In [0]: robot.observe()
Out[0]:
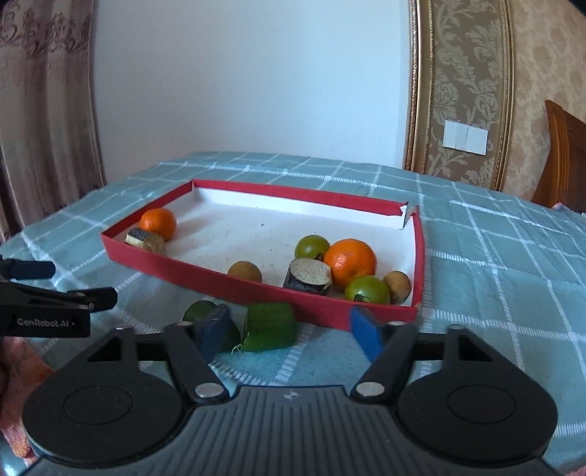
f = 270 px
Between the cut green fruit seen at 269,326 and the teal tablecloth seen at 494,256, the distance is 11.6 inches.
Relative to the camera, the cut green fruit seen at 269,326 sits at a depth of 6.5 inches.
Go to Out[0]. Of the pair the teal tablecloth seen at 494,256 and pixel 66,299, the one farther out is the teal tablecloth seen at 494,256.
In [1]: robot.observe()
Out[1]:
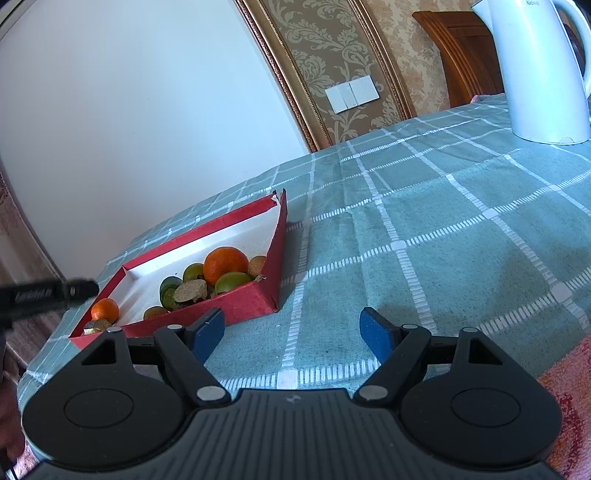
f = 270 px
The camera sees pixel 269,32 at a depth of 26.3 inches.
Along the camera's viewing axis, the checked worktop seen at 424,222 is 9.0 inches out.
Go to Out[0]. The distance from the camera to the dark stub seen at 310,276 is 7.8 inches.
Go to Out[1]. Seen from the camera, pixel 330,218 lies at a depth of 12.4 inches.
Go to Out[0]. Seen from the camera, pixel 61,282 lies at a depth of 8.8 inches.
